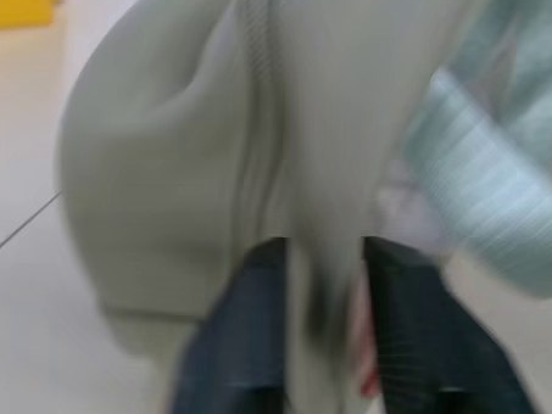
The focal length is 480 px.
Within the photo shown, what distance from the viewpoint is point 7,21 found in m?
0.360

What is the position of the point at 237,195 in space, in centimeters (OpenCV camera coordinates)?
(-0.9, -0.3, 10.9)

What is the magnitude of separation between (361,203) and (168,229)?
1.92 inches

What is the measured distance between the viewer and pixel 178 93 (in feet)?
0.345

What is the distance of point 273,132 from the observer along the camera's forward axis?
10.0 cm

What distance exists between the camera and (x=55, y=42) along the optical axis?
36.0cm

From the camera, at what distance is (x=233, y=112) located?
0.099 m

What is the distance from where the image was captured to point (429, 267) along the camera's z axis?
78mm

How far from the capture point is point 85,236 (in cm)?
11.9

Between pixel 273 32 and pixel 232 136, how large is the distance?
0.023 metres

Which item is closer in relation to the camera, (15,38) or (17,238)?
(17,238)

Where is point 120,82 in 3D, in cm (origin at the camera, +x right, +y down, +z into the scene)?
(-3.5, -2.8, 10.8)

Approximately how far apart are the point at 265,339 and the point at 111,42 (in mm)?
83

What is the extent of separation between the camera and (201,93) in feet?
0.323

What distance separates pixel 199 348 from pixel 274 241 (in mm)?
25

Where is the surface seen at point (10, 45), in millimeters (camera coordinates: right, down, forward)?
(-195, -119, 357)

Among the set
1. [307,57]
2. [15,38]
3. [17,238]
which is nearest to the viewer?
[307,57]

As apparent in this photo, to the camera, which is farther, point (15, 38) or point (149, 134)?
point (15, 38)

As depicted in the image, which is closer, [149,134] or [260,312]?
[260,312]

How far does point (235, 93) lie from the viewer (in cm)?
9.7

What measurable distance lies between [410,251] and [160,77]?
0.216 ft

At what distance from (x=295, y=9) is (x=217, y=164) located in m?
0.036

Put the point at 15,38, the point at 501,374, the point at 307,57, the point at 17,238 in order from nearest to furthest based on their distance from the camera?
the point at 501,374
the point at 307,57
the point at 17,238
the point at 15,38
